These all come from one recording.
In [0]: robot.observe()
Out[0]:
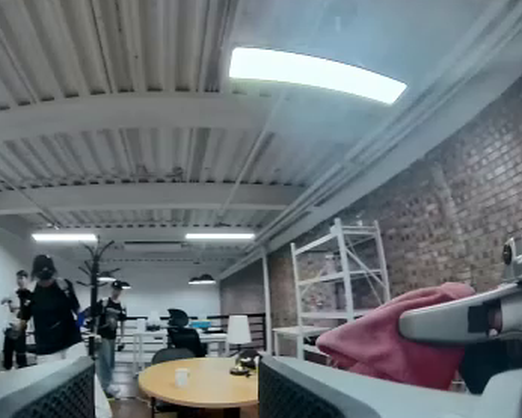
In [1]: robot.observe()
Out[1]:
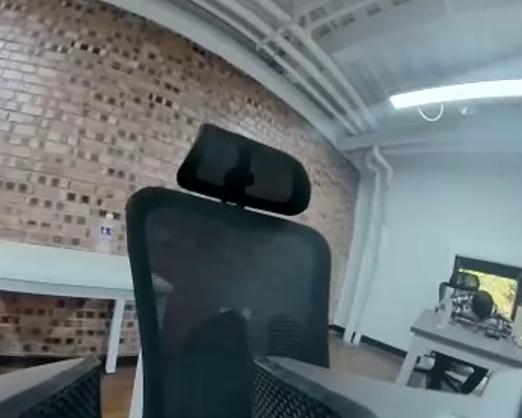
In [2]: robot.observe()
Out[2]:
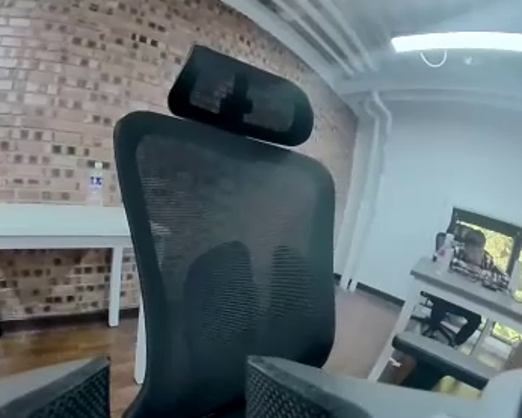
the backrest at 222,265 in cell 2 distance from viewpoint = 0.36 m.
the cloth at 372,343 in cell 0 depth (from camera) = 0.19 m.
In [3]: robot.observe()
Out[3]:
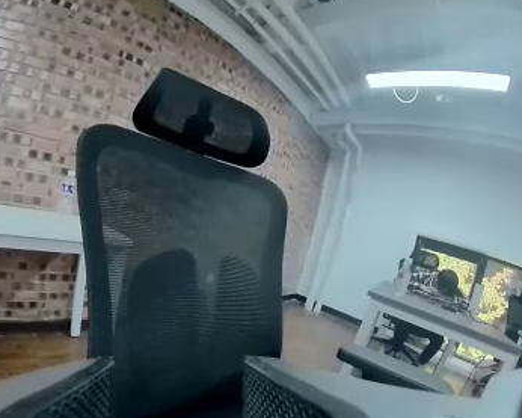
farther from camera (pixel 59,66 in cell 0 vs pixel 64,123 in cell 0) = Pixel 64,123 in cell 0.
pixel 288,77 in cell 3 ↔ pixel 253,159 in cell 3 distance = 2.36 m.
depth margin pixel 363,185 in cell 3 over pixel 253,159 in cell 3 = 2.62 m.
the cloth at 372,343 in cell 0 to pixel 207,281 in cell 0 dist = 3.97 m.
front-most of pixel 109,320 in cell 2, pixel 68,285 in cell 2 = Pixel 68,285 in cell 2.
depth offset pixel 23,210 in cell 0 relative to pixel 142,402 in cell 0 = 0.29 m.
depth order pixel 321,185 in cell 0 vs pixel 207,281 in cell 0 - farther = Pixel 207,281 in cell 0.
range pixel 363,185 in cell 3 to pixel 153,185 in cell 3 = 3.28 m.
